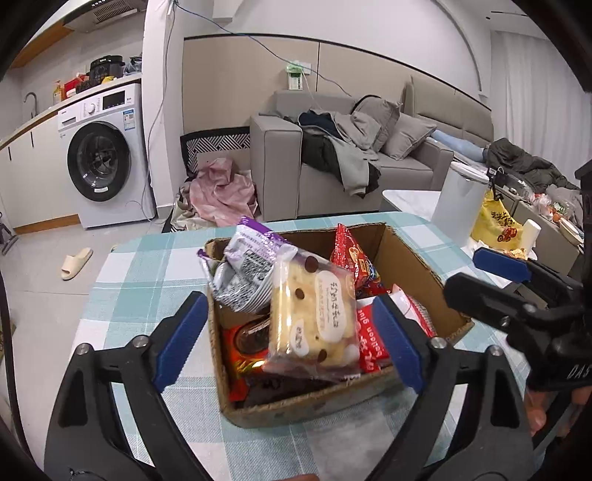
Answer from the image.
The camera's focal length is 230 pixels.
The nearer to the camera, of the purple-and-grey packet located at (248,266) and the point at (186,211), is the purple-and-grey packet located at (248,266).
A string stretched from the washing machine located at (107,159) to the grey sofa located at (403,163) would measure 2.00m.
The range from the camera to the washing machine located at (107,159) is 1.05m.
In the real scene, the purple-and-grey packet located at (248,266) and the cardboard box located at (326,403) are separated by 0.11m, point to point.
